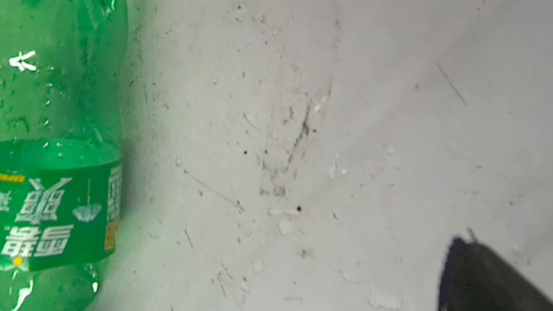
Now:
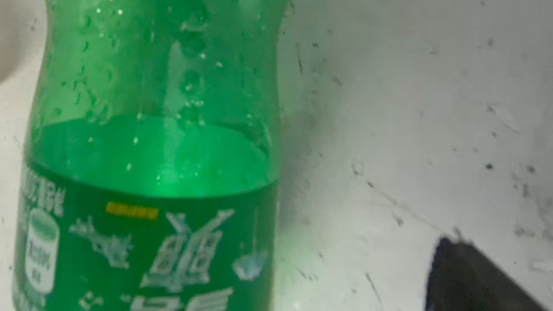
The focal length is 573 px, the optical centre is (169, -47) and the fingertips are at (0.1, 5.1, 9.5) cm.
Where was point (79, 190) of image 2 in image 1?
out of view
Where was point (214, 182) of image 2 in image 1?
[61, 162]
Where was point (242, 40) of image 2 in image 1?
[82, 81]
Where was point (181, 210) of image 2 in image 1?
[38, 177]
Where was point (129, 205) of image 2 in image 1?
[9, 174]
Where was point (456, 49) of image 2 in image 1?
[226, 80]
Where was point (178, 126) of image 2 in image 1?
[41, 132]
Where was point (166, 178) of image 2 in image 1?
[33, 161]
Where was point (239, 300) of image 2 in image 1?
[79, 232]
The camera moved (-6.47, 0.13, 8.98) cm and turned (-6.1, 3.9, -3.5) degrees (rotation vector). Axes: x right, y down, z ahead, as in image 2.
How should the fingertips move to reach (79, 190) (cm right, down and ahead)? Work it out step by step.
In image 1: out of view, so can't triangulate
Depth by eye ~ 11.2 cm
Right of the camera ~ -1.8 cm
Down from the camera ~ 4.3 cm
Offset = (right, down, depth) - fingertips = (-1.8, 4.3, 11.2) - (0.1, 5.1, 9.5) = (-1.9, -0.8, 1.7) cm
Between the fingers? no
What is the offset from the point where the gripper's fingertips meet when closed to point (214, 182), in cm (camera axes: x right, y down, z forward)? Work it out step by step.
In image 1: (61, 162)
Lens distortion: small
With the camera's turn undone = (61, 162) rotated by (6.1, -3.9, 3.5) degrees = (14, 90)
Disparity in x = 14 - 214 = -200 px
Pixels from centre = 14 - 169 = -155 px
Depth = (focal length * move right - pixels from centre * move ahead) / disparity = (573 * (-6.47) - (-155) * 8.98) / (-200) = (-3707.31 - (-1391.9)) / (-200) = -2315.41 / (-200) = 11.6 cm
Right of the camera ~ 0.9 cm
Down from the camera ~ 4.3 cm
Offset = (right, down, depth) - fingertips = (0.9, 4.3, 11.6) - (0.1, 5.1, 9.5) = (0.8, -0.8, 2.1) cm
Between the fingers? no
